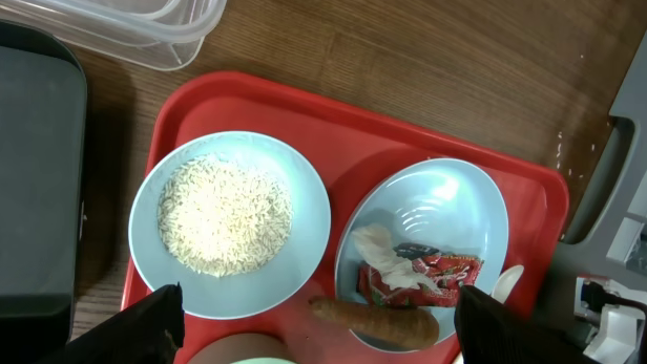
The distance from the camera to the surface at column 371, row 133 comes out to 27.4 cm.
The distance from the camera to the surface at column 396, row 89 is 27.8 cm.
The distance between the lens and the surface at column 464, row 346 is 9.0 cm.
The camera depth at the surface at column 501, row 30 is 30.2 cm.
Going straight from the surface at column 464, row 346 to the surface at column 163, row 63 covers 21.7 cm.
Measured from the camera, the surface at column 163, row 63 is 21.0 cm away.
